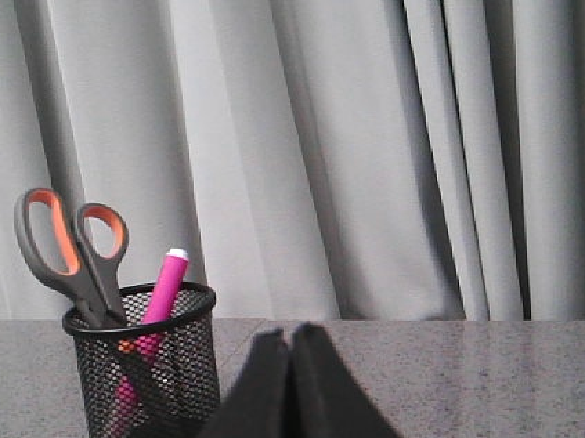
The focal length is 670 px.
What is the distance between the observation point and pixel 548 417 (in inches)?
16.61

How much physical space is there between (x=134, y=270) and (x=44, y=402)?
0.655 ft

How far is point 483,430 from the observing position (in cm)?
41.5

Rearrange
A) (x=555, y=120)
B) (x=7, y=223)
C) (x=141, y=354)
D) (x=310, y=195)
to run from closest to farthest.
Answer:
(x=141, y=354)
(x=555, y=120)
(x=310, y=195)
(x=7, y=223)

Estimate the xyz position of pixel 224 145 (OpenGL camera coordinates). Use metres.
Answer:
(-0.064, 0.069, -0.636)

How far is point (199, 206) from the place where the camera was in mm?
667

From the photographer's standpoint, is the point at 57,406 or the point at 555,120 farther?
the point at 555,120

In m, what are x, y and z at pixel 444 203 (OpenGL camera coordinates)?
(0.136, 0.014, -0.606)

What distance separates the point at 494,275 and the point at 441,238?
56mm

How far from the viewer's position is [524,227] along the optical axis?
0.61 meters

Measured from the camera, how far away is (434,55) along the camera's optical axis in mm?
579

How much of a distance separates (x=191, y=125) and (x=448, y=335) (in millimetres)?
306

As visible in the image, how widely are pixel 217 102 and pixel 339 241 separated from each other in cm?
17.9

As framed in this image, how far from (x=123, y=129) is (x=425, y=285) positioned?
1.094 ft

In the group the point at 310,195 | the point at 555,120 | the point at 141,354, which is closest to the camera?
the point at 141,354

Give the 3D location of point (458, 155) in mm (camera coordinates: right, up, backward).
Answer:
(147, 56, -597)

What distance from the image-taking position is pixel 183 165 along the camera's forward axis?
69.8 centimetres

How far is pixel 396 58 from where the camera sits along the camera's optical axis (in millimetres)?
591

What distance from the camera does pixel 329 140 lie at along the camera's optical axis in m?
0.65

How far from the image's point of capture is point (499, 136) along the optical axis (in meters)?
0.60

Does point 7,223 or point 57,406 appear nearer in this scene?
point 57,406

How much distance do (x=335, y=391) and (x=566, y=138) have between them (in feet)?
1.79

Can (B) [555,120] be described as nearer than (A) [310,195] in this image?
Yes
